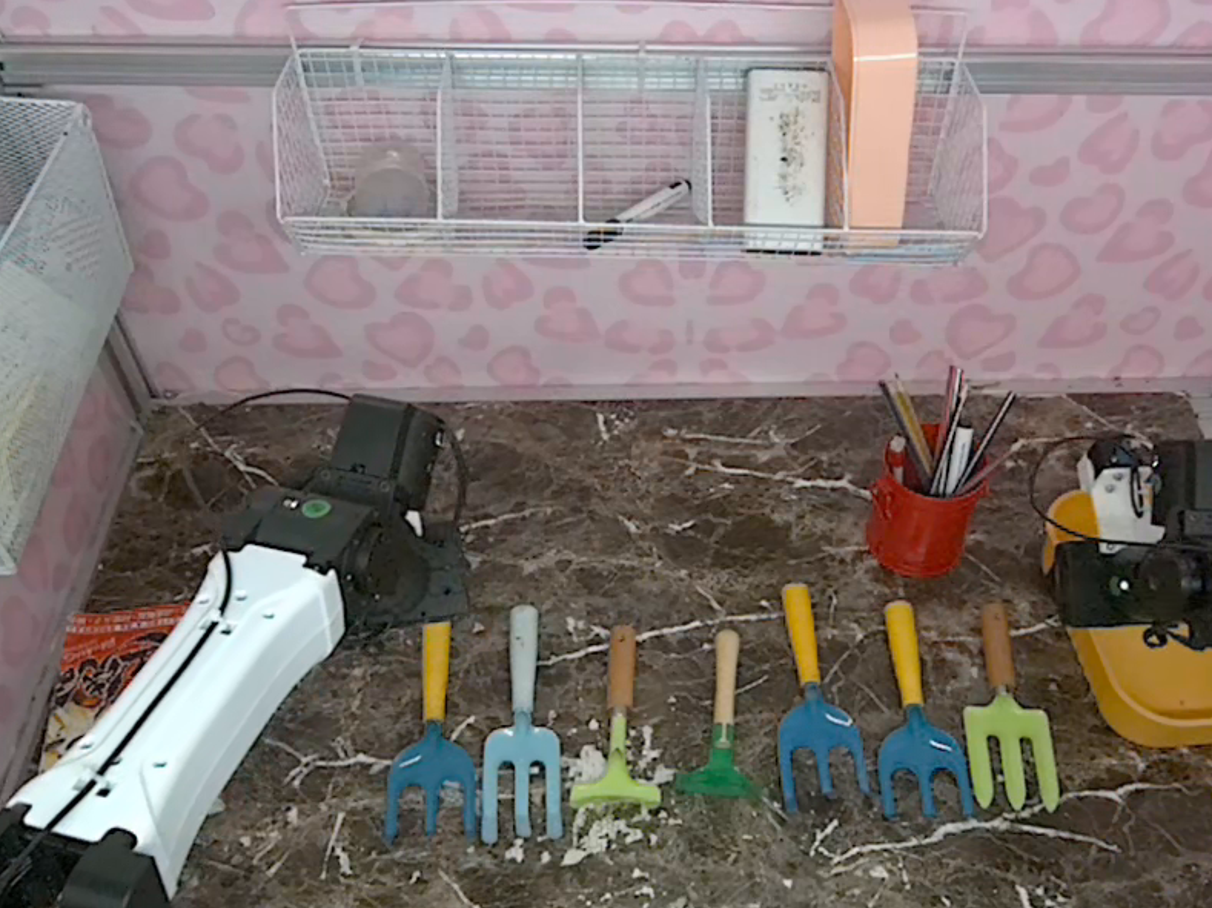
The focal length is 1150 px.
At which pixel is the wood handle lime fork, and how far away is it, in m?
(1005, 719), 0.985 m
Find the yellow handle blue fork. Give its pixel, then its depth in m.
(814, 724), 0.979 m
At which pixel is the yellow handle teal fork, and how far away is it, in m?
(427, 761), 0.964 m
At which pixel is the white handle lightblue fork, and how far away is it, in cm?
(523, 745), 97.2 cm
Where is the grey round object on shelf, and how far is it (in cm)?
(387, 191), 97.9 cm
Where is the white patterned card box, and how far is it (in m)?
(785, 114), 0.930 m
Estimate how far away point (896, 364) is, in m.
1.26
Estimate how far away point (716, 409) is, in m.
1.23
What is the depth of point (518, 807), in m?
0.94
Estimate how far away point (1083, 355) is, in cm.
124.6
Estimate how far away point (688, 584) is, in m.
1.08
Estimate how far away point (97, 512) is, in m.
1.20
